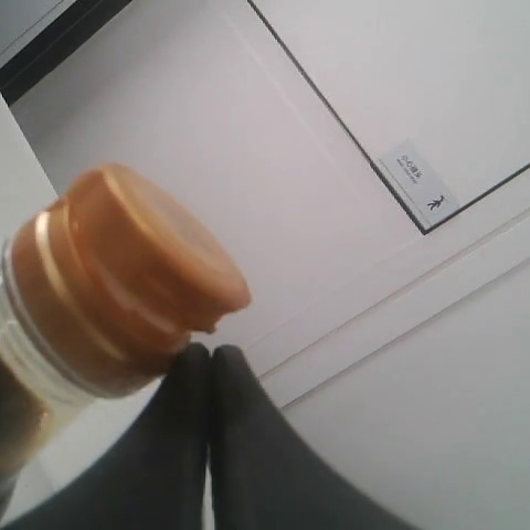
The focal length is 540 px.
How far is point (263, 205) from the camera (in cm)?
108.6
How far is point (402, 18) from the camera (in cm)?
102.2
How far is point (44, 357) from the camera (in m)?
0.100
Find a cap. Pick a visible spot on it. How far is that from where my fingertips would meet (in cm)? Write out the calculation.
Where the fingertips would meet: pixel (208, 386), depth ~ 12.0 cm
Cap: pixel (119, 273), depth ~ 9.6 cm
Forward = object depth - fingertip depth = 9.6 - 12.0 = -2.4 cm
Right of the fingertips ~ -1.5 cm
Down from the fingertips ~ -2.6 cm
Straight-line distance = sqrt(forward**2 + right**2 + down**2) = sqrt((-2.4)**2 + (-1.5)**2 + (-2.6)**2) = 3.8 cm
